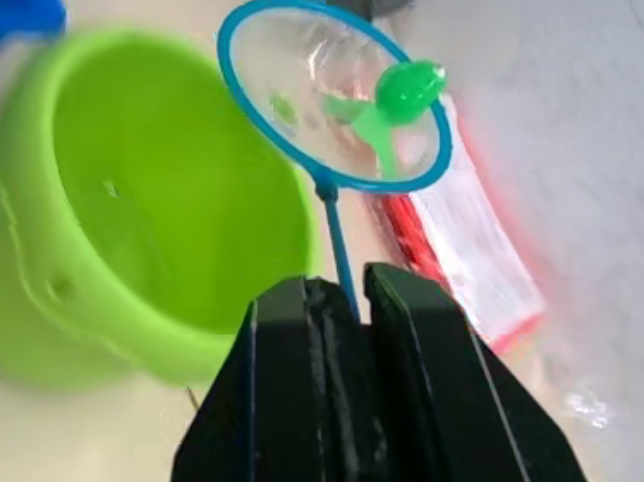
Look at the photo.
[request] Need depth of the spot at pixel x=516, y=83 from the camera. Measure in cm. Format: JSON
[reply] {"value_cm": 59.5}
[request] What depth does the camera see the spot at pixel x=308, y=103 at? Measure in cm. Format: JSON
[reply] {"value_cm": 19.0}
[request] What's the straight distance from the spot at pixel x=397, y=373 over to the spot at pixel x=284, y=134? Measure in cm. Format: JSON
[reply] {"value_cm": 11.6}
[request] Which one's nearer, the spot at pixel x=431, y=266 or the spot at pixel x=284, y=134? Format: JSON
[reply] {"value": "spot at pixel x=284, y=134"}
